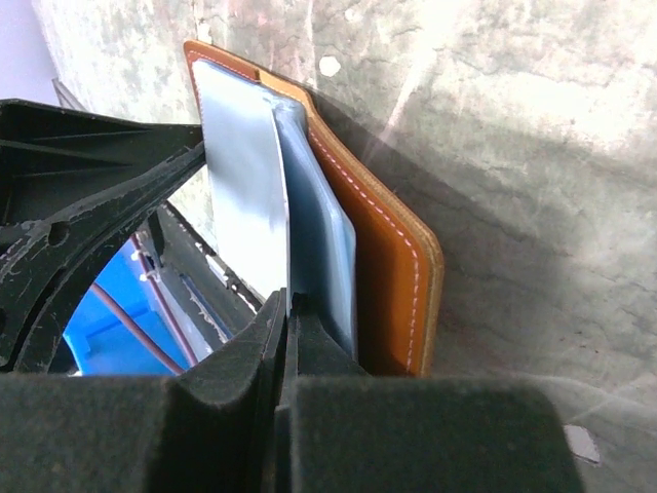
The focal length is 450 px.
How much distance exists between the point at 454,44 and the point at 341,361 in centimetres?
6.5

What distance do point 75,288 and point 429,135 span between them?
13.5 cm

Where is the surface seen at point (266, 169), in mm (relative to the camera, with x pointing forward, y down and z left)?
(146, -25, 21)

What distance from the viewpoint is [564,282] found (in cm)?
8.6

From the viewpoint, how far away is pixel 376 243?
4.46 inches

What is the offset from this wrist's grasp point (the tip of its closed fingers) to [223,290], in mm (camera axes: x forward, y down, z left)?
(139, 10, 56)

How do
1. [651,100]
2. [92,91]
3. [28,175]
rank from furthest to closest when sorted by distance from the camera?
[92,91], [28,175], [651,100]

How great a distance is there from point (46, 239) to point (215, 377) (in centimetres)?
9.3

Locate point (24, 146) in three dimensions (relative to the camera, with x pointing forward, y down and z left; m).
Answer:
(0.154, -0.036, 0.110)

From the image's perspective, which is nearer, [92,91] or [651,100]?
[651,100]

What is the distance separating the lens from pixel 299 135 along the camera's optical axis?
122 mm

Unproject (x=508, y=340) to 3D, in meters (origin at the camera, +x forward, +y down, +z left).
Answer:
(0.103, 0.021, -0.041)

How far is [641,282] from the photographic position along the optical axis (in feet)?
0.245

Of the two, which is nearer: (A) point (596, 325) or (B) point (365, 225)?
(A) point (596, 325)

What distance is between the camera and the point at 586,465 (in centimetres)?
9.9

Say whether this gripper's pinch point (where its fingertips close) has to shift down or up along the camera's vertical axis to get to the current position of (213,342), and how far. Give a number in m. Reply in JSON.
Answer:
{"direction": "down", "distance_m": 0.059}

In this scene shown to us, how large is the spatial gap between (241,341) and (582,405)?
73 millimetres

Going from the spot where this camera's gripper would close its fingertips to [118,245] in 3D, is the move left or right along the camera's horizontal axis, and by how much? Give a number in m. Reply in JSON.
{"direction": "left", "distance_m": 0.070}

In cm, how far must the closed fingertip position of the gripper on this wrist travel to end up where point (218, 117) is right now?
7.4

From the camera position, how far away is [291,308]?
0.124m

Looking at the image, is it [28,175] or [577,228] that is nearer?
[577,228]

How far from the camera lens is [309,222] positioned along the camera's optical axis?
12.7cm

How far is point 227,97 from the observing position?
6.05 inches

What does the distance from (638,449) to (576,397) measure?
0.013 metres

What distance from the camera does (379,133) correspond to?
0.366 feet

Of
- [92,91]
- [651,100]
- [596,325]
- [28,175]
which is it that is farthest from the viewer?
[92,91]
